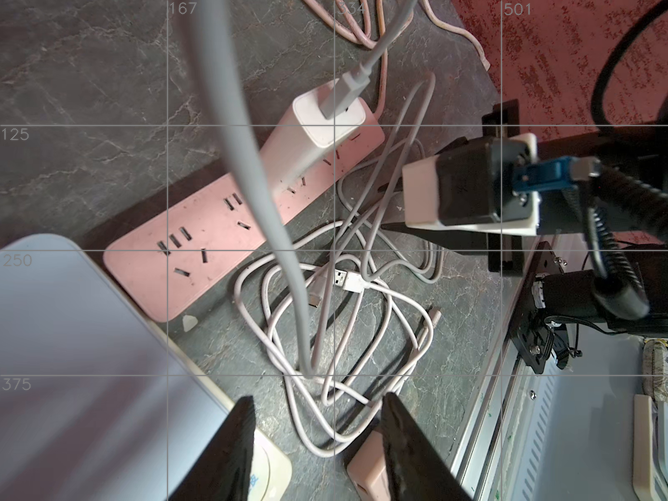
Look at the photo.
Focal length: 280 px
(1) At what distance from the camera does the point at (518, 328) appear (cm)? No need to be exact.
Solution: 36
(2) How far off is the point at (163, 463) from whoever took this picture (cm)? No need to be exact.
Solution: 12
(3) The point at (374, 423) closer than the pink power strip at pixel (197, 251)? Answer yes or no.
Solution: No
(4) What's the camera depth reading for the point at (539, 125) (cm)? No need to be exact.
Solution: 57
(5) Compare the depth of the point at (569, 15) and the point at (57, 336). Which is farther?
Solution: point at (569, 15)
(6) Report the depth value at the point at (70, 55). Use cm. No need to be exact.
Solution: 15
